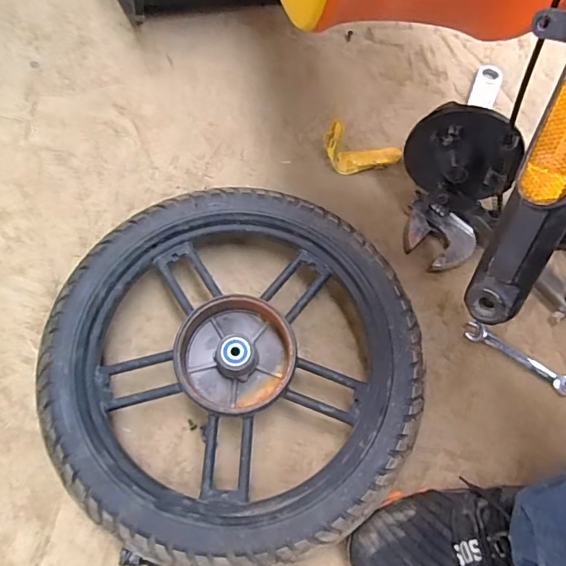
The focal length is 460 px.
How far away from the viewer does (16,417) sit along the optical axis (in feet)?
1.60

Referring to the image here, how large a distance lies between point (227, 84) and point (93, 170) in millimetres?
227

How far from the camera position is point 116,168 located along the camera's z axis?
61.0cm

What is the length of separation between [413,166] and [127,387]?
415 millimetres

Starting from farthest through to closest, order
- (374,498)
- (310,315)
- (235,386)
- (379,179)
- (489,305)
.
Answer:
(379,179)
(310,315)
(235,386)
(374,498)
(489,305)

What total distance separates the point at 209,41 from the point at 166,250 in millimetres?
382

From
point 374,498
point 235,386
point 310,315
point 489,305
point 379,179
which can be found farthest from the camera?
point 379,179

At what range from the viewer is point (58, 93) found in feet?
2.14

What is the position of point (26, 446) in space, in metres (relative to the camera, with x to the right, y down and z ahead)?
(-0.270, 0.172, 0.478)

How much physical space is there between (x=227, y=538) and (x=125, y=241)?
1.004ft

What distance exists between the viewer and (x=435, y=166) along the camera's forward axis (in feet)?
1.75

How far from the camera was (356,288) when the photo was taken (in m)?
0.50

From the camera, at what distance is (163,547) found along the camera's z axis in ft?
1.28

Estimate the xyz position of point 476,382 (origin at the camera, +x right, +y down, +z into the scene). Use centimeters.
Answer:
(22.3, 11.4, 52.4)

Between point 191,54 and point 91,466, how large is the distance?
0.58 meters

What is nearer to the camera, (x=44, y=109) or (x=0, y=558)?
(x=0, y=558)

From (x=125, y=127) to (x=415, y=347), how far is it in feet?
1.59

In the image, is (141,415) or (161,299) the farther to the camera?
(161,299)

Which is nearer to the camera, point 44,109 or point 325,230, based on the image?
point 325,230

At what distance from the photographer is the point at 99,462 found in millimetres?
412

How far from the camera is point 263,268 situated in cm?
56.8

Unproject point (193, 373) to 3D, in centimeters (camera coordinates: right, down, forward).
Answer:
(-9.4, 9.6, 48.3)

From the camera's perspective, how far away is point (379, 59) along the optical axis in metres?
0.70
